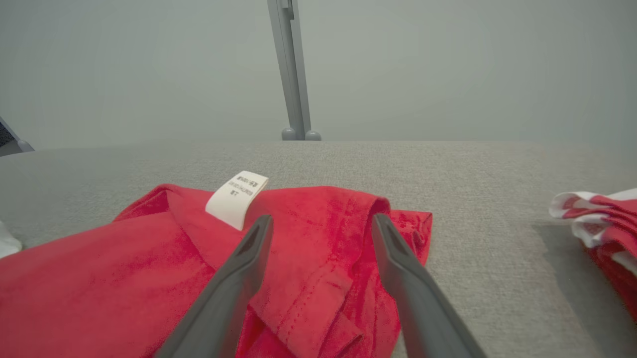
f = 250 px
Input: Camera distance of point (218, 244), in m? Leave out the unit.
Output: 0.118
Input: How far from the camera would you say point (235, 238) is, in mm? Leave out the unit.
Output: 120
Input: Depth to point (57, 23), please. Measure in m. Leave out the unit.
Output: 0.541
